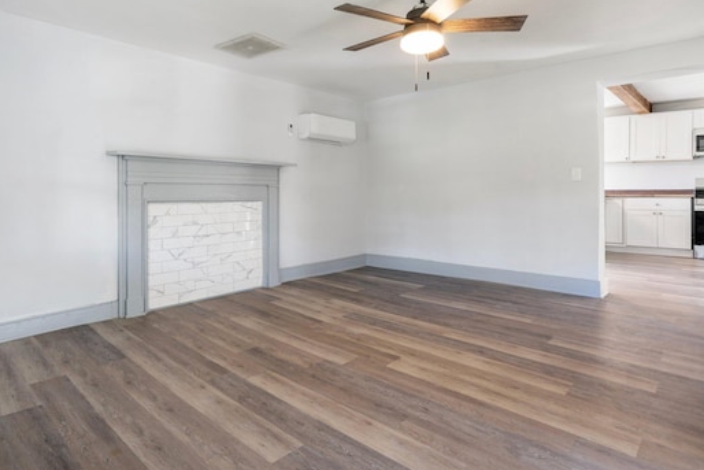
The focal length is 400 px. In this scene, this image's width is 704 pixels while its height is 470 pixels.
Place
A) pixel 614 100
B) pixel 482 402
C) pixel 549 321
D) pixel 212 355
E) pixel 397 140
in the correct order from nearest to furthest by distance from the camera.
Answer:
pixel 482 402, pixel 212 355, pixel 549 321, pixel 397 140, pixel 614 100

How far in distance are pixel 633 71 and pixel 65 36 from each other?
5063 mm

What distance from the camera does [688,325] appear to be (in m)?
3.45

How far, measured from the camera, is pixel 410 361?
2.68m

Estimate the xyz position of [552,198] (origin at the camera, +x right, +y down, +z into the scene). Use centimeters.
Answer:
(215, -42, 452)

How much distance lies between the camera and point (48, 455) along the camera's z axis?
163cm

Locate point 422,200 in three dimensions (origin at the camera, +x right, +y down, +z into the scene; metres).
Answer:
(0.93, -0.48, 5.52)

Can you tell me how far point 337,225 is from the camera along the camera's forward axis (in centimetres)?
561

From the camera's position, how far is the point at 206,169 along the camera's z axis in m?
3.93

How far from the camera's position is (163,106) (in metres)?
3.61

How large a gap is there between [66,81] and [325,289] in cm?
312

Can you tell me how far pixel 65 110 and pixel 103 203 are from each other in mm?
794

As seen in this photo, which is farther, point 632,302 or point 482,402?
point 632,302

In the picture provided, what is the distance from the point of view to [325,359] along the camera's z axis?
267 cm

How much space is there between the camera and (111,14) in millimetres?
2774

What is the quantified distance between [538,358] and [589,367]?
0.27 m

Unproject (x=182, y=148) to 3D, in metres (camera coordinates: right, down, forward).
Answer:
(-1.67, -0.85, 3.78)

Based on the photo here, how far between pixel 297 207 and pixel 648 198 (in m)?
5.81

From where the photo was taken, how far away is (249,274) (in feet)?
14.7

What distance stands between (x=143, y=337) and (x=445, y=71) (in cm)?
401

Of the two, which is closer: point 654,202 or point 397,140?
point 397,140

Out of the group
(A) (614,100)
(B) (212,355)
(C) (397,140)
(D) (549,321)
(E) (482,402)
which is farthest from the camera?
(A) (614,100)

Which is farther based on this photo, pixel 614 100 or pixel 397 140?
pixel 614 100
